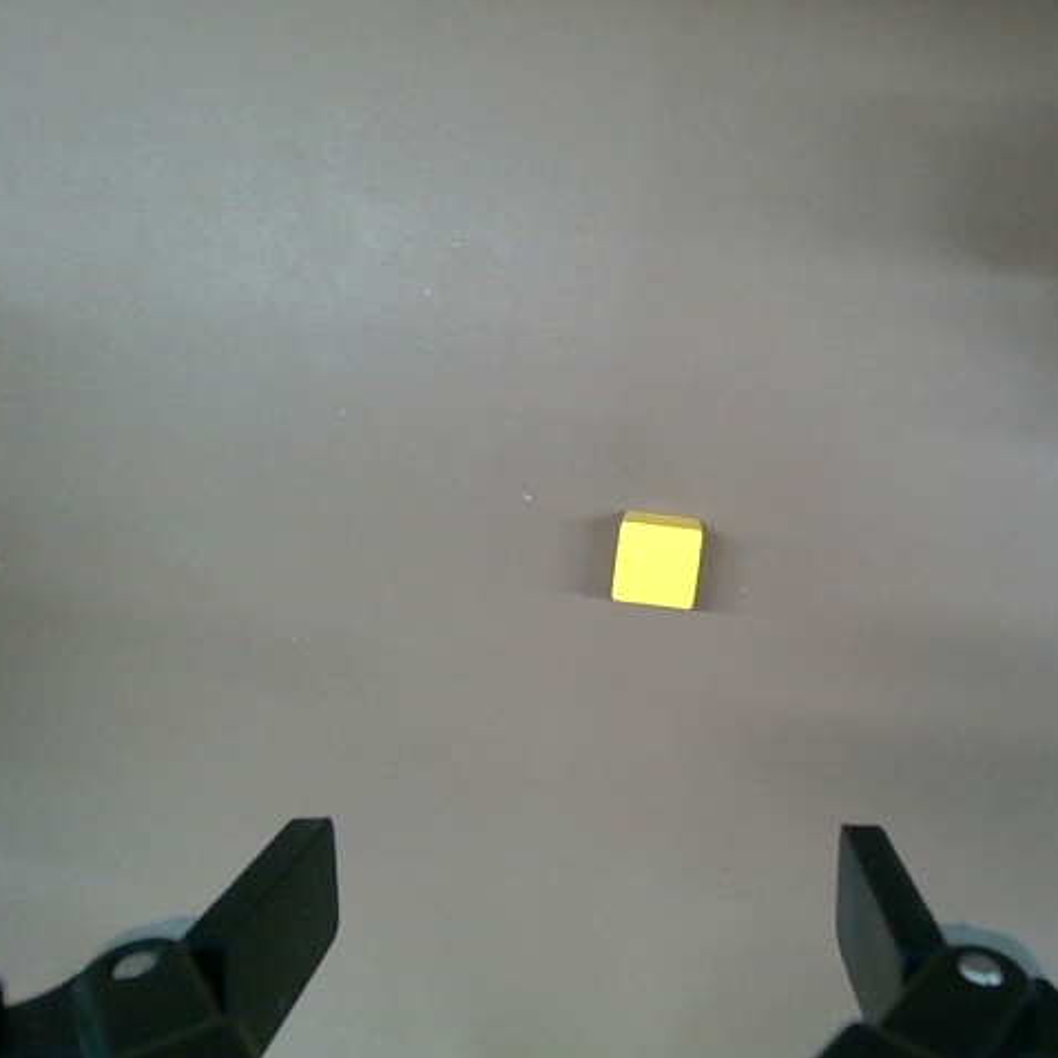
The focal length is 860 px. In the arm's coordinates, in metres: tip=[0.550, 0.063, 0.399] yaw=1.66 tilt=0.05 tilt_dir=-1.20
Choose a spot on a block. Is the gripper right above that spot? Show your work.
Block: pixel (656, 558)
Going straight down, the gripper lands at: (655, 558)
Gap right in the picture: about 0.001 m
Gap up in the picture: about 0.000 m
Picture right, in the arm's axes = (cos(yaw), sin(yaw)) = (cos(1.66), sin(1.66)) = (-0.089, 0.996)
Picture up, in the arm's axes = (-sin(yaw), cos(yaw)) = (-0.996, -0.089)
Move = gap right * picture right + gap up * picture up = 0.001 * (-0.089, 0.996) + 0.000 * (-0.996, -0.089) = (0.000, 0.001) m
New position = tip + move = (0.550, 0.063) + (0.000, 0.001) = (0.550, 0.064) m
Length of the move = sqrt(0.000^2 + 0.001^2) = 0.001 m
Lined up (within 0.02 m)? 0.001 < 0.02, so yes
